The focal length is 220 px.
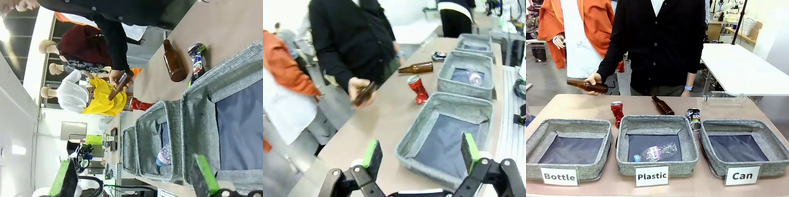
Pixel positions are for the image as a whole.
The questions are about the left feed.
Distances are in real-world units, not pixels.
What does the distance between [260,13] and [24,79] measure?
20.624ft

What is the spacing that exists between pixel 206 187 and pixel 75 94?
2661 millimetres

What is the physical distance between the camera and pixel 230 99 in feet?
1.436

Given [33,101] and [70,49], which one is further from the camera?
[33,101]

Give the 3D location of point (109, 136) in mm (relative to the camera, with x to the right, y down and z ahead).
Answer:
(-286, 508, 2825)

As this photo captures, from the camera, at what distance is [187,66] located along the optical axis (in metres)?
0.666

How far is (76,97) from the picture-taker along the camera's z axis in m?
2.661

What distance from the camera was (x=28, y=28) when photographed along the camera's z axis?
19.770 feet

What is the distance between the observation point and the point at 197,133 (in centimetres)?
50.5

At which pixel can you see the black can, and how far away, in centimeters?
(198, 57), 53.7 centimeters

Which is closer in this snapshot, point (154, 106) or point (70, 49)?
point (154, 106)

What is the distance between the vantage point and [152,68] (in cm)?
101.9

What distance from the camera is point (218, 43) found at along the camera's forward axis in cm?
50.4

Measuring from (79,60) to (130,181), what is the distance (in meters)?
1.538

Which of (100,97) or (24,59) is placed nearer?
(100,97)

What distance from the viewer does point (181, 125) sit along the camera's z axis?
497mm

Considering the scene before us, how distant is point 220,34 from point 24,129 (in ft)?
16.621

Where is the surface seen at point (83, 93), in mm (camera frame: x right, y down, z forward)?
(-602, -62, 2672)
